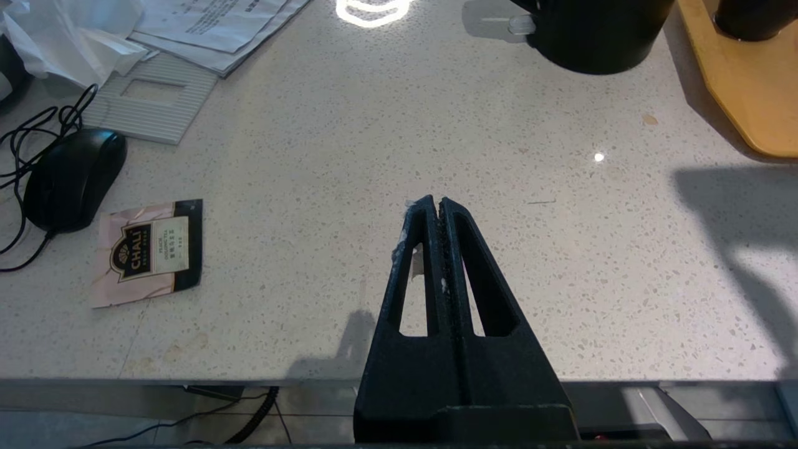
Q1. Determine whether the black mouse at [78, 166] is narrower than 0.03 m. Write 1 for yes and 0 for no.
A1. 0

